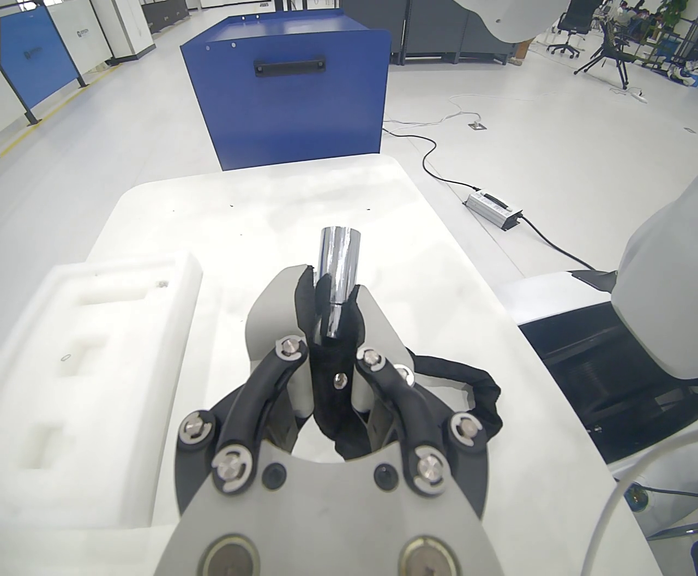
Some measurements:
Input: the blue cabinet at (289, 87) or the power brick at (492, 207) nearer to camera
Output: blue cabinet
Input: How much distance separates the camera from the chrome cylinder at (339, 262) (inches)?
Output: 4.9
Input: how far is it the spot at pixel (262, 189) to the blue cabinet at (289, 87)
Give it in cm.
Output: 22.1
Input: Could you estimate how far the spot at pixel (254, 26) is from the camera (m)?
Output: 0.712
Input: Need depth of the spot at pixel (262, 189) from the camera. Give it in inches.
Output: 20.2
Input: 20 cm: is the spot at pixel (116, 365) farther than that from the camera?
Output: Yes.
